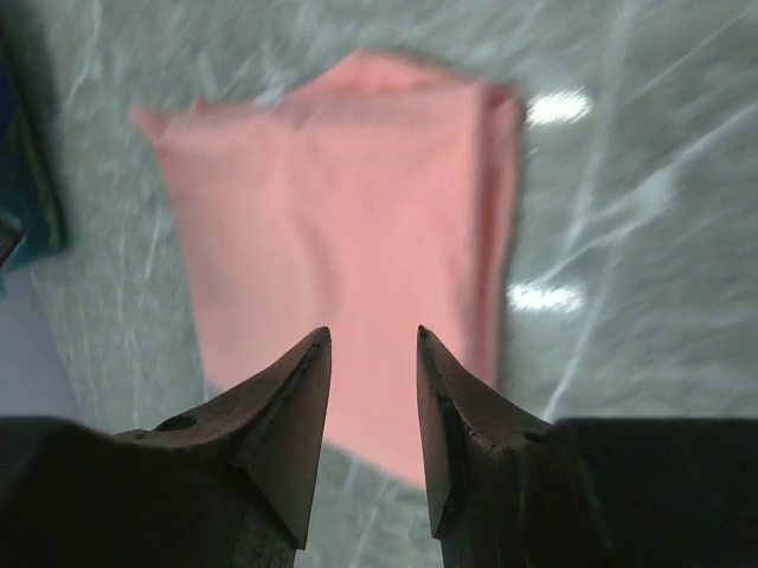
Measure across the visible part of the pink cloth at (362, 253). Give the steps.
Actual span ≈ 23.7 cm
Endpoints: (317, 78), (422, 481)
Apparent span = sqrt((422 - 317)^2 + (481 - 78)^2) = 416 px
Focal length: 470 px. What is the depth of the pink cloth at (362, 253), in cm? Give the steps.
Distance = focal length * actual span / apparent span = 470 * 23.7 / 416 = 26.8 cm
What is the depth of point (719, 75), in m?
0.167
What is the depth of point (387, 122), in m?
0.224
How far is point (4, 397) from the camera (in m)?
0.648
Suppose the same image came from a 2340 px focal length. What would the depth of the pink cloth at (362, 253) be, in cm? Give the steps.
Distance = focal length * actual span / apparent span = 2340 * 23.7 / 416 = 133.3 cm
